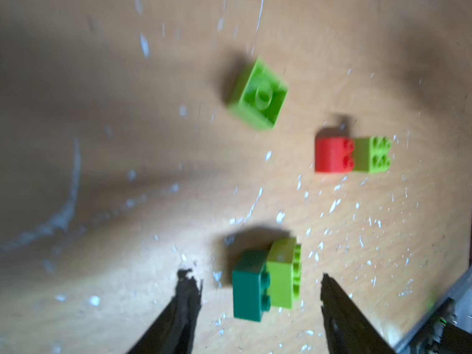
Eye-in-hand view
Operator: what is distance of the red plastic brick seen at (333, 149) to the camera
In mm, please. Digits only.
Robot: 198
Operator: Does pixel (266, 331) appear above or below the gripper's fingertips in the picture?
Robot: below
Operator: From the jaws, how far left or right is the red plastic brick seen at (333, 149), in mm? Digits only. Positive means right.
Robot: 73
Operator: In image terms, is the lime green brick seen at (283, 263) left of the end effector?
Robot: no
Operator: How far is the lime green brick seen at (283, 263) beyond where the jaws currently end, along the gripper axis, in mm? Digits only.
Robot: 43
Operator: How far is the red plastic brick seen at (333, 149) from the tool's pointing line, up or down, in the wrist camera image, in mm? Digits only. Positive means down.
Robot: -14
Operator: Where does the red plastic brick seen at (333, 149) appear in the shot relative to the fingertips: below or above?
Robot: above
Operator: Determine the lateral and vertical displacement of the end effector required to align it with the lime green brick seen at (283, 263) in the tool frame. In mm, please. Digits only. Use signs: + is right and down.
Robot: (19, 36)
